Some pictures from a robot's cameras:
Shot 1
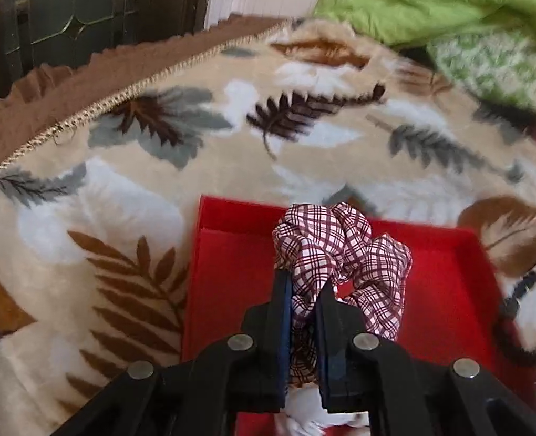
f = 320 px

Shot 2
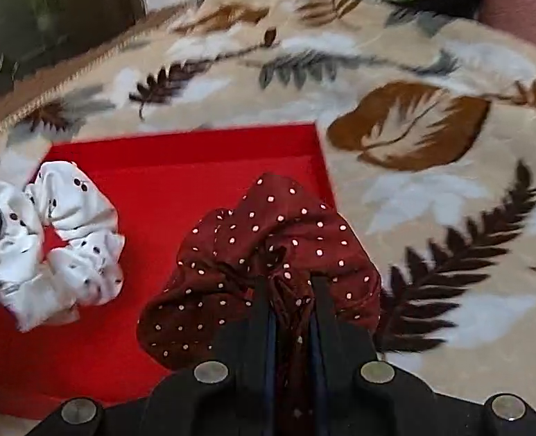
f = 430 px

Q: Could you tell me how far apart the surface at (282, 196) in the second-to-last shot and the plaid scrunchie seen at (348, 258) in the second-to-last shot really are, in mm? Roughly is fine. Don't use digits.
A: One hundred forty-eight millimetres
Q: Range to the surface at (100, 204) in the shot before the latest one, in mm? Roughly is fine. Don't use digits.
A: Two hundred twenty-seven millimetres
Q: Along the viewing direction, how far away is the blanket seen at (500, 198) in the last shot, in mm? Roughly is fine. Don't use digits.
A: Two hundred ninety-nine millimetres
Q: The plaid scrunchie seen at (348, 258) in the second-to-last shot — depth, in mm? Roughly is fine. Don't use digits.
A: One hundred twenty-nine millimetres
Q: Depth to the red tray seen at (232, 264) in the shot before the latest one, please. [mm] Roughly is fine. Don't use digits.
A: Two hundred sixteen millimetres
